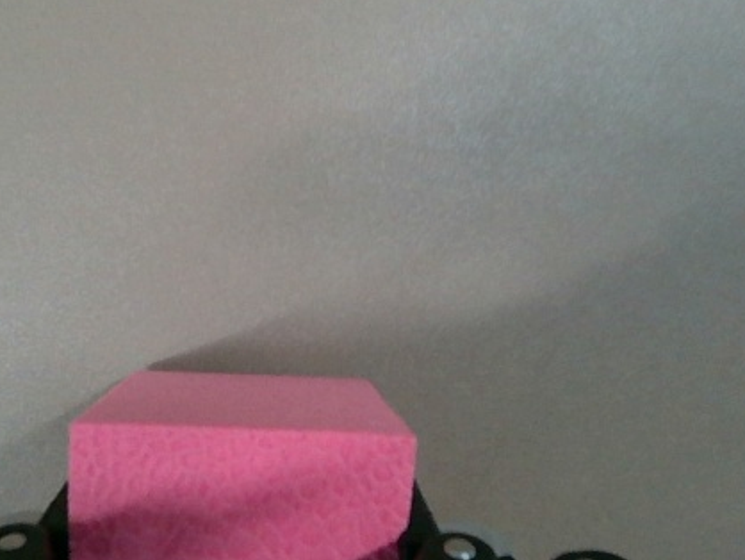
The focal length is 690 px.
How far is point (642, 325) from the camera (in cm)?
18.3
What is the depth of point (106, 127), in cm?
17.5
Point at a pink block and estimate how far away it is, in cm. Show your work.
Pixel: (239, 503)
Opposite edges: (69, 514), (406, 518)
Size in pixels = √((406 − 69)² + (518 − 514)²) = 337 px
Physical size ≈ 5.8 cm
Depth = focal length × physical size ÷ size in pixels = 690 × 5.8 ÷ 337 = 11.9 cm
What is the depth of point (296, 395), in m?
0.153
